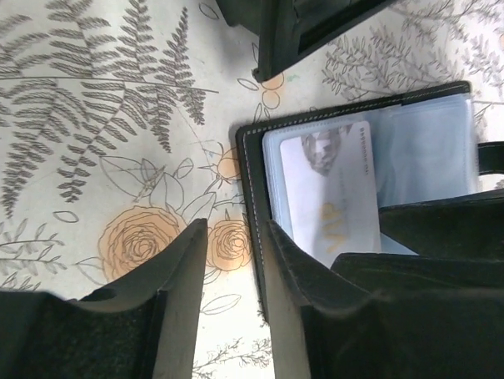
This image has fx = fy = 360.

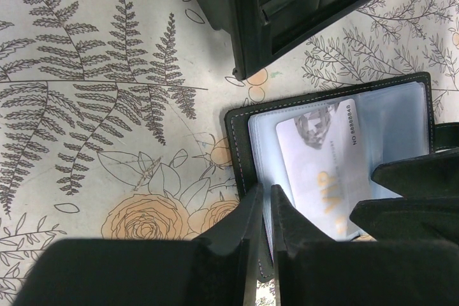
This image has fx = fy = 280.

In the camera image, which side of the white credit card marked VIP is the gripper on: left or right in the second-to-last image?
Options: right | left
left

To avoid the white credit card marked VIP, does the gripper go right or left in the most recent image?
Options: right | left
left

